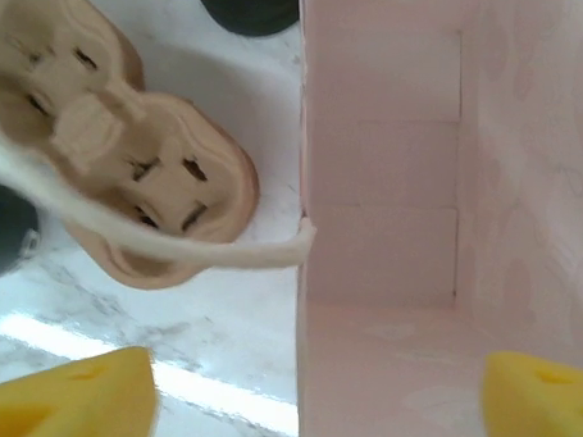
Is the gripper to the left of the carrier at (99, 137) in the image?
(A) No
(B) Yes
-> (A) No
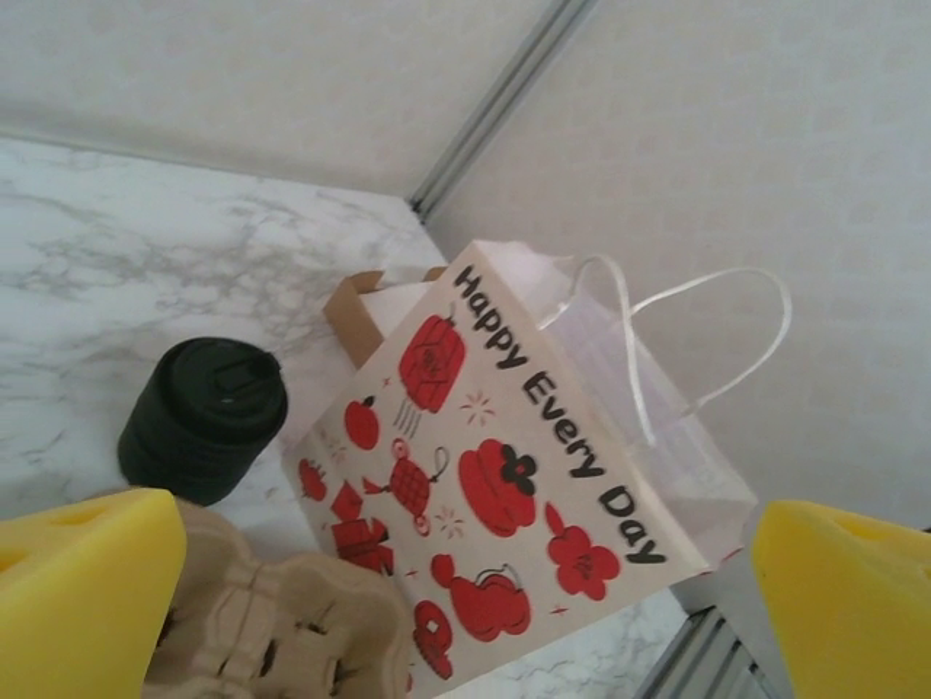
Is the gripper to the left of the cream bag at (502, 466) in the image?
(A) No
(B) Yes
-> (B) Yes
